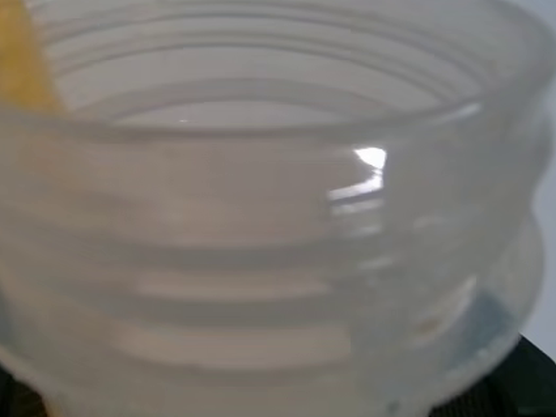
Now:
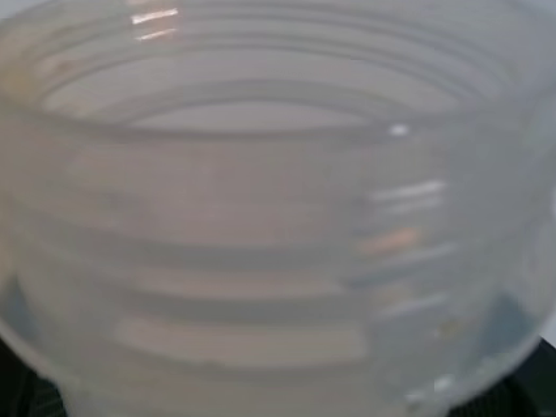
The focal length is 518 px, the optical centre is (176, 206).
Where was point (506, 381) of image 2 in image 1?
on the gripper
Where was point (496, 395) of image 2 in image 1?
on the gripper
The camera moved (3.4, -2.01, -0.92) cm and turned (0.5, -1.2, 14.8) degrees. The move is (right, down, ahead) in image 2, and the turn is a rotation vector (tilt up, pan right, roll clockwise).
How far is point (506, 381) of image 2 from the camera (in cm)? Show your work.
Match in image 1: it moves with the camera, so can't triangulate
Estimated depth: about 6.7 cm
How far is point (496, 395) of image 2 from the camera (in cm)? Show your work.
Match in image 1: it moves with the camera, so can't triangulate
Estimated depth: about 6.9 cm
